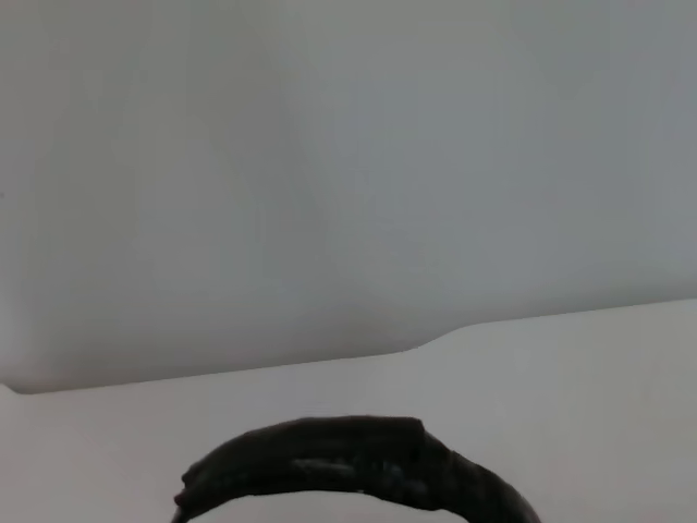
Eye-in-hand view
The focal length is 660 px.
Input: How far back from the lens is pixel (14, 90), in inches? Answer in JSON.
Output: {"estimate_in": 16.8}
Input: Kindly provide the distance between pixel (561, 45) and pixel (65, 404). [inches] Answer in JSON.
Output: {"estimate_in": 16.6}
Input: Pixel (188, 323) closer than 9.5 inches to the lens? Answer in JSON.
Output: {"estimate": false}
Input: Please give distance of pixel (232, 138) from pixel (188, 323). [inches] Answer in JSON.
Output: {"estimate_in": 6.2}
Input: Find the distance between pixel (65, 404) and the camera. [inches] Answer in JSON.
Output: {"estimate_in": 19.5}
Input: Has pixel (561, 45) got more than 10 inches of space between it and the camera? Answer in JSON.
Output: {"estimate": true}
